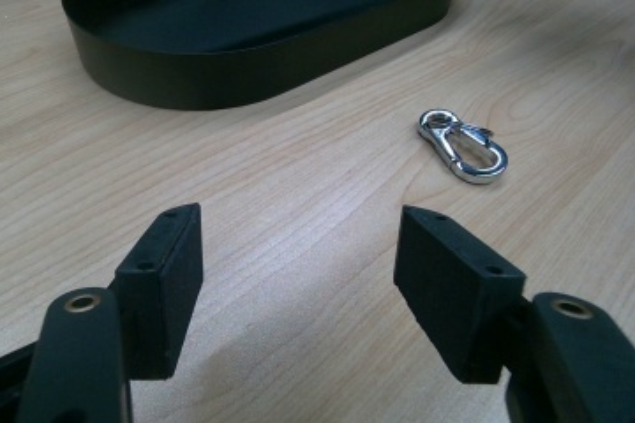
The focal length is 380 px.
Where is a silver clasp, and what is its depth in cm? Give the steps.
Position in the image: (443, 129)
Endpoints: (444, 159), (480, 128)
Apparent size = √((480 - 444)² + (159 - 128)²) = 48 px
True size ≈ 2.3 cm
Distance from the camera = focal length · true size / apparent size = 380 · 2.3 / 48 = 18.2 cm
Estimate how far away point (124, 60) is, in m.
0.18
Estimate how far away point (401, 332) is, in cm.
12.6
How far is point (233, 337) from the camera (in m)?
0.12
